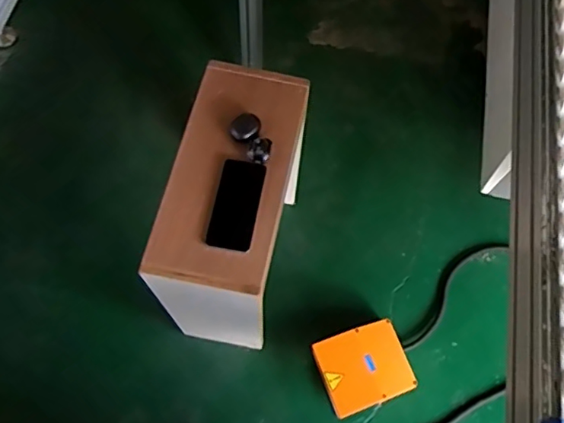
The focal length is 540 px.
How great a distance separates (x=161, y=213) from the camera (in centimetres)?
89.3

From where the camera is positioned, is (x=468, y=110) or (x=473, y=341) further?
(x=468, y=110)

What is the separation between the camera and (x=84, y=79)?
1.640 m

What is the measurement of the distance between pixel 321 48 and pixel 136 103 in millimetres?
595

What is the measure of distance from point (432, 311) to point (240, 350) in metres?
0.496

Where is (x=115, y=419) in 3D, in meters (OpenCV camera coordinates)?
(-0.383, 0.481, 1.265)

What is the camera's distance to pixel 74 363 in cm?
128.8

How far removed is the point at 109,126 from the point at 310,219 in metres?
0.692

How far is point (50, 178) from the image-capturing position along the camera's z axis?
5.273 ft

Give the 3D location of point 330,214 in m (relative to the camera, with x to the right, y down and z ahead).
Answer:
(0.133, 0.007, 1.450)

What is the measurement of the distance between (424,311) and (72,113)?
3.815 feet

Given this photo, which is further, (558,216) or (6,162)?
(6,162)

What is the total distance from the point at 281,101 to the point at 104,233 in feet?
2.782

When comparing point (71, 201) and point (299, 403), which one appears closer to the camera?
point (299, 403)

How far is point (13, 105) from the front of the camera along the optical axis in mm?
1590

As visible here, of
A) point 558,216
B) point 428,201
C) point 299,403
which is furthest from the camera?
point 428,201

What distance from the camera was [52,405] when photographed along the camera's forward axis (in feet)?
4.137

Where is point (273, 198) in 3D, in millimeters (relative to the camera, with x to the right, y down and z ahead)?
(-13, -22, 901)

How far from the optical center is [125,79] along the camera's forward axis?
5.413 ft

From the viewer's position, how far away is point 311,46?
1.685 meters

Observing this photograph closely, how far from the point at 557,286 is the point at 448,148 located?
1116 millimetres

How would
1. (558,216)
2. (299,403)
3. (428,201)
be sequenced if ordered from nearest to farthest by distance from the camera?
(558,216), (299,403), (428,201)

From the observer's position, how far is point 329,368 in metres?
1.183
